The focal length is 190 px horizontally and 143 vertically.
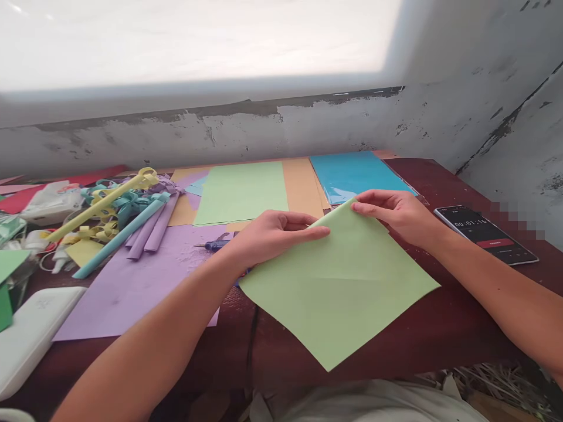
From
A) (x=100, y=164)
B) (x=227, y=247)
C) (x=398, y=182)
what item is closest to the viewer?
(x=227, y=247)

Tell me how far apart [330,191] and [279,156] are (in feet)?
1.048

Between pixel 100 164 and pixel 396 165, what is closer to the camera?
pixel 396 165

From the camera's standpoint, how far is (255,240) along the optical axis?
0.213 m

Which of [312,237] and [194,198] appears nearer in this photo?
[312,237]

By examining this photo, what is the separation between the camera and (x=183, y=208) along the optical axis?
18.88 inches

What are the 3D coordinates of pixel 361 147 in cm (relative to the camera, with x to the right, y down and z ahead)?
(29.0, -30.4, 65.1)

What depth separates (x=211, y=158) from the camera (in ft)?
2.228

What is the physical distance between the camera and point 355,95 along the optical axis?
0.498 meters

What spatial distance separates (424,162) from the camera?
52.4 cm

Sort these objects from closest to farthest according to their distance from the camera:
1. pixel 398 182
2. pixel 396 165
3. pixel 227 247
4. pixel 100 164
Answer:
1. pixel 227 247
2. pixel 398 182
3. pixel 396 165
4. pixel 100 164

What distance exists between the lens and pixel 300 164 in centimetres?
56.4

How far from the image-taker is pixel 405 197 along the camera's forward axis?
0.235 meters

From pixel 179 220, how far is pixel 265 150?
40.2cm

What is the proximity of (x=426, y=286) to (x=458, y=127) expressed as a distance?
2.494ft

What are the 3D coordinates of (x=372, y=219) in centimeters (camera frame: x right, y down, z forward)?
(12.9, 1.7, 25.2)

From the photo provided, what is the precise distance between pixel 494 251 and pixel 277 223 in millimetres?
376

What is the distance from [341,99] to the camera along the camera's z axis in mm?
510

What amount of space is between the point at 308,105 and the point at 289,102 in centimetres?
5.4

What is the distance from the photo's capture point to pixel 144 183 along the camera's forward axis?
0.490 metres

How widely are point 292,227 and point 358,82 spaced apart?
546mm

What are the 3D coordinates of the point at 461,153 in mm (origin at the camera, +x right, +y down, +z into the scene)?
(742, -315, 701)
